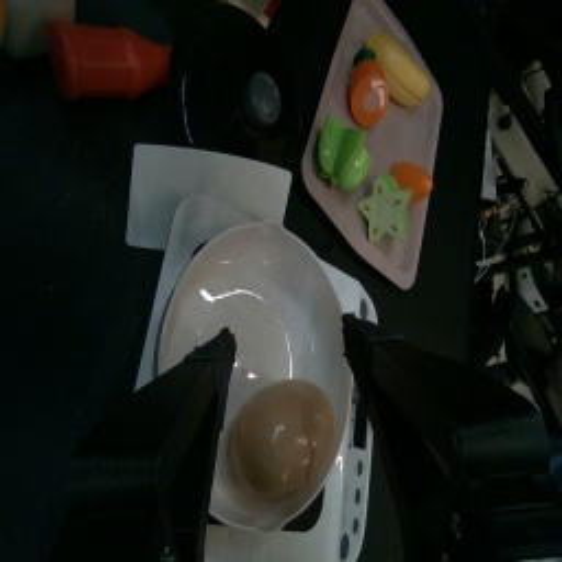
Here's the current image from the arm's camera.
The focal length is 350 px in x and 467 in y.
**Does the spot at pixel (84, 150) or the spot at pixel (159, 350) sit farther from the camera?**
The spot at pixel (84, 150).

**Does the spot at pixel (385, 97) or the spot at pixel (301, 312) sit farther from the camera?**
The spot at pixel (385, 97).

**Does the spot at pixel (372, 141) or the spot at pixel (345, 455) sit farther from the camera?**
The spot at pixel (372, 141).

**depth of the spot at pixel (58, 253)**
19.1 cm.

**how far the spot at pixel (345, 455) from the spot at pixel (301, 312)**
8.9 cm.

